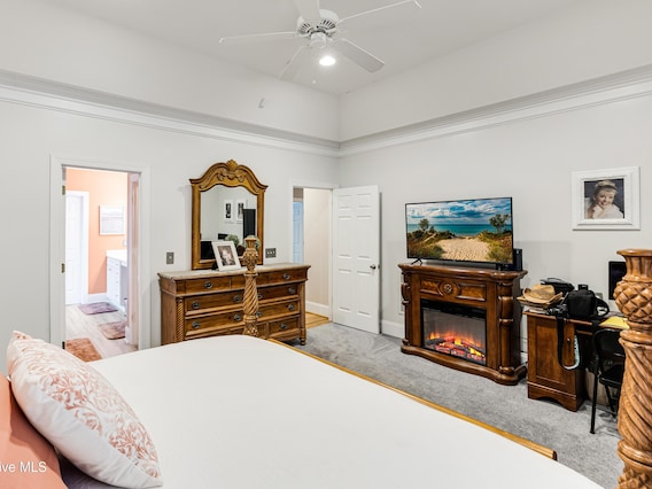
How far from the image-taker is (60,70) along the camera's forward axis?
10.1ft

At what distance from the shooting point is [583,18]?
3200mm

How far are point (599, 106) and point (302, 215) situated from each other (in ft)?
14.2

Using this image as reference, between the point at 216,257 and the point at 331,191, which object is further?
the point at 331,191

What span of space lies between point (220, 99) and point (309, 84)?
1.27m

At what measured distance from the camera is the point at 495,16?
333 cm

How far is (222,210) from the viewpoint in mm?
4279

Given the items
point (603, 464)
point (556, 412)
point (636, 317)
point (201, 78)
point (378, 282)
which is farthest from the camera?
point (378, 282)

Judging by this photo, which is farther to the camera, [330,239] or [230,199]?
[330,239]

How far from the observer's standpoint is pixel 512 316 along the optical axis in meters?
3.51

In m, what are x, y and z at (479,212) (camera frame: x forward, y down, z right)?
(3.85, -0.33, 1.59)

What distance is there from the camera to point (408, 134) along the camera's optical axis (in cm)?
477

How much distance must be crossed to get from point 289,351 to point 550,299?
7.62 ft

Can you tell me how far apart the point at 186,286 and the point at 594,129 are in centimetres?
407

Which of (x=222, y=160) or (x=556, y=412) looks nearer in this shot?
(x=556, y=412)

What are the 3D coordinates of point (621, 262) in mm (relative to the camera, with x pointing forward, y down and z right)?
(3103, 146, 2432)

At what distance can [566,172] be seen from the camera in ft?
11.6

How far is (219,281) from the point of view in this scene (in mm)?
3774

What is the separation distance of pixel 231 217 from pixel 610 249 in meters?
3.81

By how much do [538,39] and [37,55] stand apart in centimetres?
443

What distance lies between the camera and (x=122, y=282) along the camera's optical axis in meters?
5.96

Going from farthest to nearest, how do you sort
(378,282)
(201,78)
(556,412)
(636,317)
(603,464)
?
1. (378,282)
2. (201,78)
3. (556,412)
4. (603,464)
5. (636,317)

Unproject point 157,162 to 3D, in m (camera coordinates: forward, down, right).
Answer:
(3.84, -0.89, -1.82)
